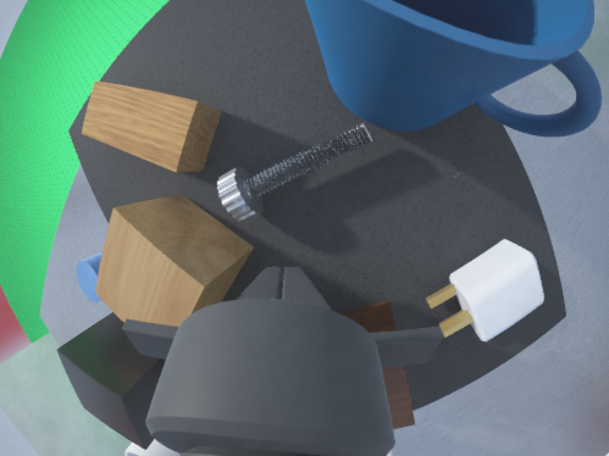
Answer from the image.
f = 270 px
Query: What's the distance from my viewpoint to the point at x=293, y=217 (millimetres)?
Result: 158 mm
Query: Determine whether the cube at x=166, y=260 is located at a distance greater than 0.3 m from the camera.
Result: no
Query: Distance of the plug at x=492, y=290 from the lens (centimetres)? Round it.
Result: 11 cm
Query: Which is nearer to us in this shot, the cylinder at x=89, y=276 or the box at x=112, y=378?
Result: the box
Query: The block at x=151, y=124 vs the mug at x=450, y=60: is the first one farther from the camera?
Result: yes
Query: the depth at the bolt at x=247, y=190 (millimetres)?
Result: 139 mm
